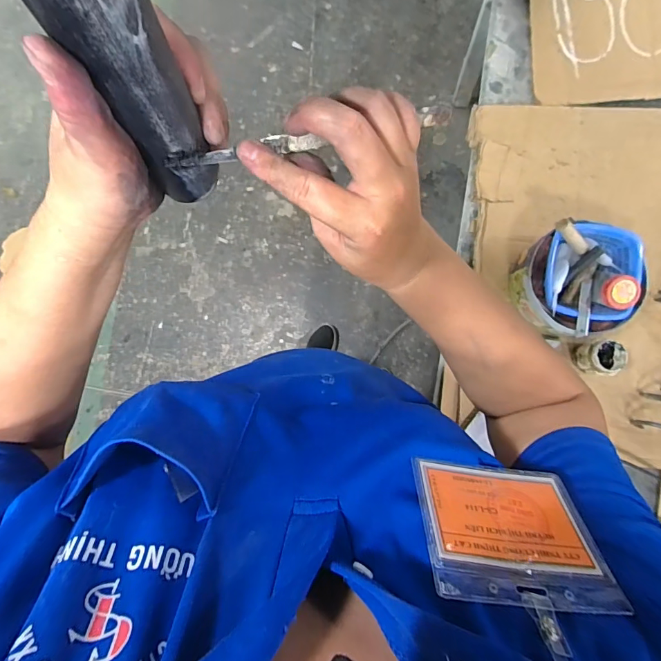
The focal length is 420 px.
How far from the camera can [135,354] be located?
153.5 centimetres

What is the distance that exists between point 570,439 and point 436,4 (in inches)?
66.34

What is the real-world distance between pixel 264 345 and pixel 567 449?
4.046 ft

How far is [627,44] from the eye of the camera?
769mm

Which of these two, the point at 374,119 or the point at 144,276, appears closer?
the point at 374,119

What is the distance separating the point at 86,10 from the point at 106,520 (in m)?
0.22

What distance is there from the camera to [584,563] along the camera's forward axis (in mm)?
227

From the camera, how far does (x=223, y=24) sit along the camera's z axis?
153.0cm

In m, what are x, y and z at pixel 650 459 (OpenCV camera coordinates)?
(0.560, 0.225, 0.728)

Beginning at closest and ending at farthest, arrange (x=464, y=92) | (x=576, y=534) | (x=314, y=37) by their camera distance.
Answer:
(x=576, y=534) < (x=464, y=92) < (x=314, y=37)

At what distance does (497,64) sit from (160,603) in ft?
3.17

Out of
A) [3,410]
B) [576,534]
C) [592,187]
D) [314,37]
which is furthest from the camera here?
[314,37]

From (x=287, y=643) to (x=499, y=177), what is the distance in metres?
0.79

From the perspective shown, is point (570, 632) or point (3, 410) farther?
point (3, 410)

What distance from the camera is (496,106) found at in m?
0.80

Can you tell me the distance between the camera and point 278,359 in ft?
1.37

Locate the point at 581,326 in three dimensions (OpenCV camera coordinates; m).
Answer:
(0.404, -0.007, 0.669)

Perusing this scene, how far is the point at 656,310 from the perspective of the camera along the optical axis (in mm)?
742

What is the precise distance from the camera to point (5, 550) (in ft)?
0.65

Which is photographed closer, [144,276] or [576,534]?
[576,534]

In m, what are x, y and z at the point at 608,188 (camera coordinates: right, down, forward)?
(0.512, -0.261, 0.766)

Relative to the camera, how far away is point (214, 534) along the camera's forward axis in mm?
213

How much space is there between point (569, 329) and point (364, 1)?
1.45 meters
